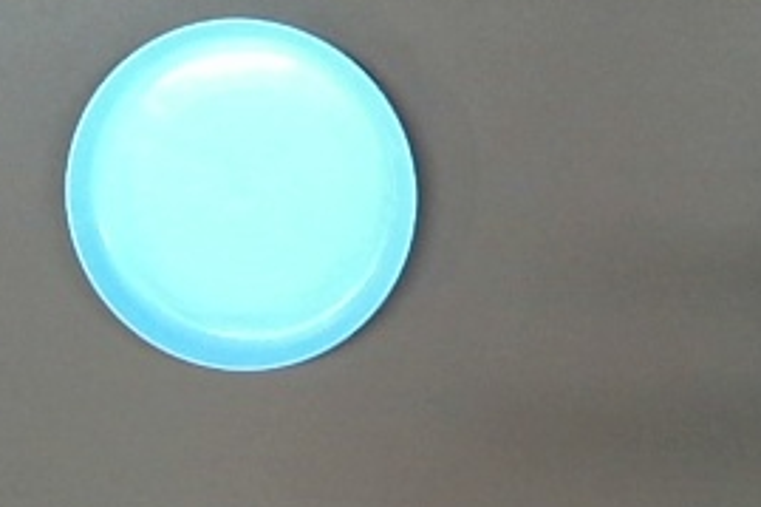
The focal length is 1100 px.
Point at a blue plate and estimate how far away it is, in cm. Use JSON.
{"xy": [236, 177], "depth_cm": 59.0}
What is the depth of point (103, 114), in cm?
57.8
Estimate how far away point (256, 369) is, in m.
0.595
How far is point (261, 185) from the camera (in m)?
0.590
